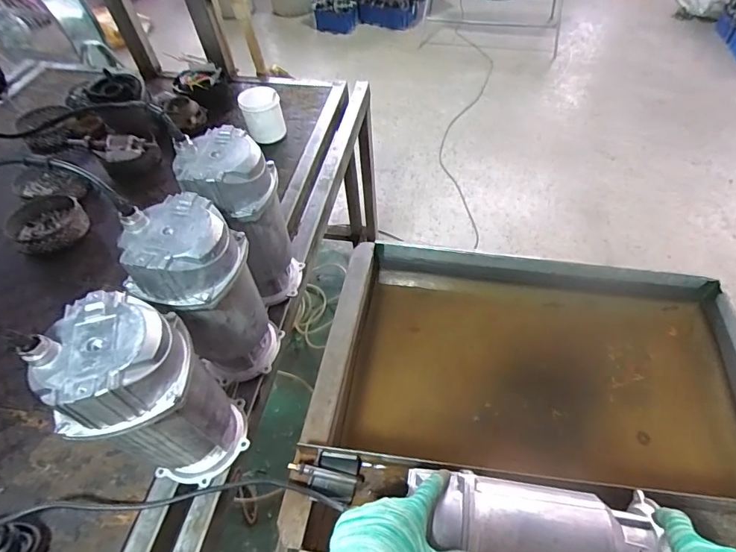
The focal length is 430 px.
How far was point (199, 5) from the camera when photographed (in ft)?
3.898

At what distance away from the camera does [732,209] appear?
2.022 m

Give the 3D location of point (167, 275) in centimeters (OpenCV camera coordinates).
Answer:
(-22.1, -0.1, 50.6)

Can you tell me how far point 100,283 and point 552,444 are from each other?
0.935 metres

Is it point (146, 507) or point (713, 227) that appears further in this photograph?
point (713, 227)

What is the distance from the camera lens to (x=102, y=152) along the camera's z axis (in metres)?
1.089

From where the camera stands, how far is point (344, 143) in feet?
3.742

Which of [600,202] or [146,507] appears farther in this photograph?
[600,202]

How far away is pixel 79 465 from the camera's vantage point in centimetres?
67.2

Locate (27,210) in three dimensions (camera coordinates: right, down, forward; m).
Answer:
(-0.710, -0.138, 0.982)

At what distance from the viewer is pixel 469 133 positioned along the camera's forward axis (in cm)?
251.8

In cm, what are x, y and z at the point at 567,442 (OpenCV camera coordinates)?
(39.5, 32.7, 80.9)

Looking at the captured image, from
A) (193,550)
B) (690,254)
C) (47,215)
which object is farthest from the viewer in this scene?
(690,254)

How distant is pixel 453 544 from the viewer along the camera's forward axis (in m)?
0.451

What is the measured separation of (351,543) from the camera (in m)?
0.411

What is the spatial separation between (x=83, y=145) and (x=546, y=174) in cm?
200.6

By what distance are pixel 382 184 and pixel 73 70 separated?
4.154 feet

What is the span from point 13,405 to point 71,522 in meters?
0.241

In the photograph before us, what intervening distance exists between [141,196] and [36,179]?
241 mm

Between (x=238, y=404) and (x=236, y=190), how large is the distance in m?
0.325

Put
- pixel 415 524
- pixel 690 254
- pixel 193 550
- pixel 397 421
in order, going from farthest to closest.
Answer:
pixel 690 254, pixel 397 421, pixel 193 550, pixel 415 524

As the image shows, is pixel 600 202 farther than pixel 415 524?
Yes

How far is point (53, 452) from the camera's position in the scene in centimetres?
69.5
